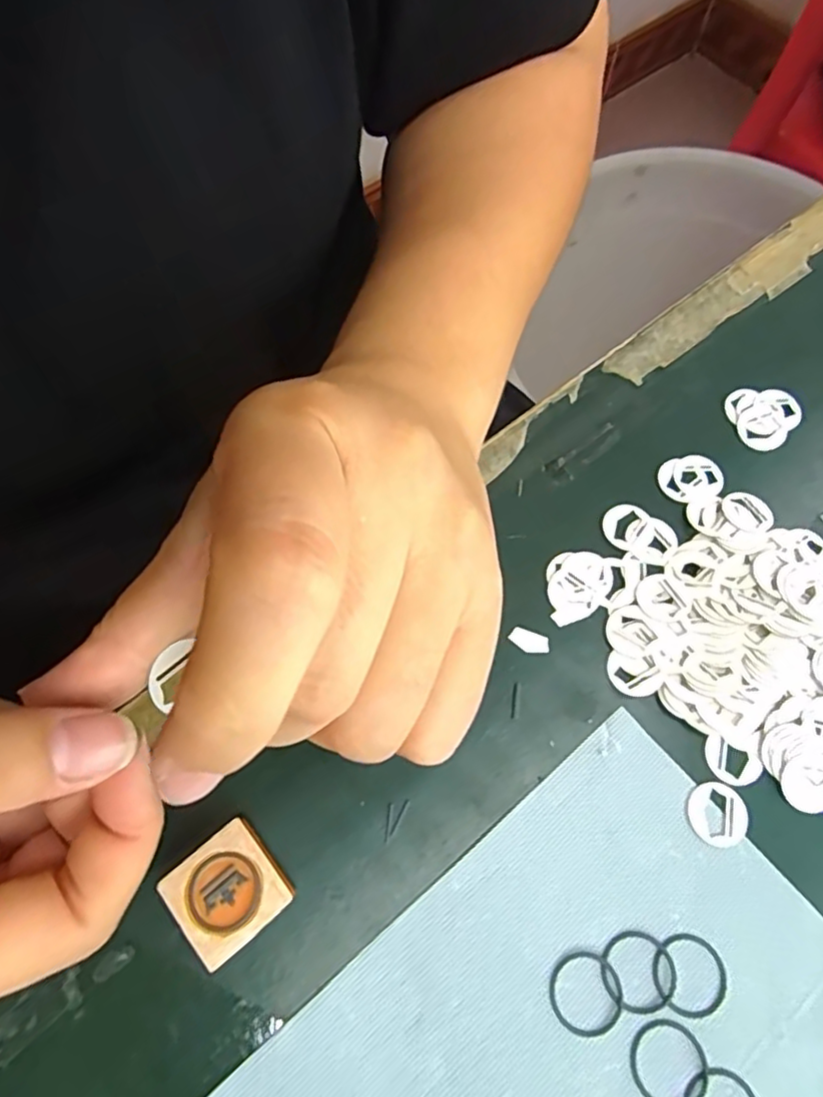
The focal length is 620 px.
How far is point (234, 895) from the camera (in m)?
0.18
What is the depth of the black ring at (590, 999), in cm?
17.6
